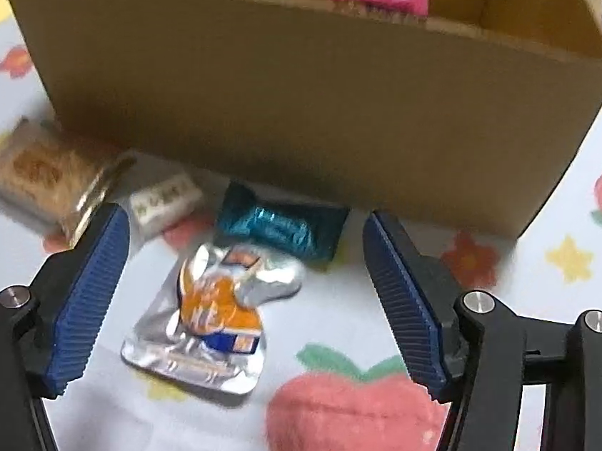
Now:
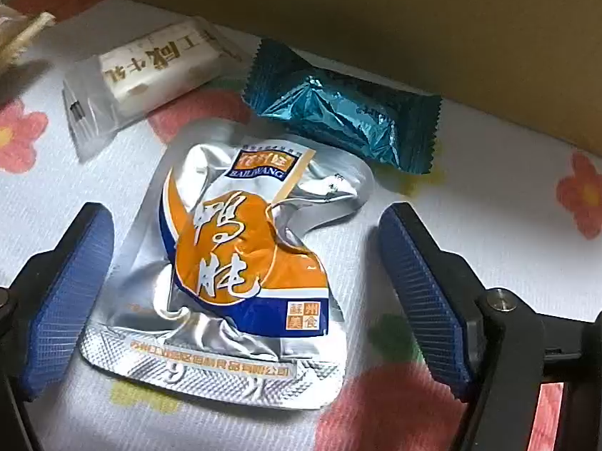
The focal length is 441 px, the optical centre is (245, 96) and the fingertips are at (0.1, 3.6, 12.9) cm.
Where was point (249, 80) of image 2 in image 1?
[221, 209]
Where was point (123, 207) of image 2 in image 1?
[151, 281]
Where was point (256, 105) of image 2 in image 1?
[224, 226]
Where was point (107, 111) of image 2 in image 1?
[137, 232]
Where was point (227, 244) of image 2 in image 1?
[208, 301]
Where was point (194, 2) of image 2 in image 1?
[183, 153]
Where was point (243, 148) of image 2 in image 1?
[229, 249]
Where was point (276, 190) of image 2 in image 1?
[241, 275]
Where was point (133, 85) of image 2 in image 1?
[151, 215]
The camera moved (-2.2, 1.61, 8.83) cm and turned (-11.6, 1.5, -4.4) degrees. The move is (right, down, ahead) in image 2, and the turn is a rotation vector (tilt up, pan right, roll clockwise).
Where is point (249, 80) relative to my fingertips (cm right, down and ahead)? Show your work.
Match in image 1: (221, 209)
Lens distortion: small
Without the rotation = (221, 209) rotated by (11.6, -1.5, 4.4) degrees = (205, 115)
Parallax in x = 205 − 249 = -44 px
Pixels from centre = 205 − 245 = -40 px
Depth = (focal length × move right − pixels from centre × move ahead) / parallax = (441 × (-2.2) − (-40) × 8.83) / (-44) = (-970.2 − (-353.2)) / (-44) = -617 / (-44) = 14.0 cm
Right of the camera = (x − centre x) × depth / focal length = (249 − 245) × 14.0 / 441 = 0.1 cm
Down from the camera = (y − centre y) × depth / focal length = (80 − 96) × 14.0 / 441 = -0.5 cm
From the fingertips = (right, down, depth) − fingertips = (0.1, -0.5, 14.0) − (0.1, 3.6, 12.9) = (0.0, -4.1, 1.1) cm
Would the fingertips close on that exact spot? no
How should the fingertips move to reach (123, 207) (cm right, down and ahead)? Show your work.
Match in image 1: (151, 281)
Lens distortion: too large to triangulate
Depth by eye ≈ 12.5 cm
Right of the camera ≈ -3.6 cm
Down from the camera ≈ 3.3 cm
From the fingertips = (right, down, depth) − fingertips = (-3.6, 3.3, 12.5) − (0.1, 3.6, 12.9) = (-3.7, -0.3, -0.4) cm
Would the fingertips close on that exact spot? maybe
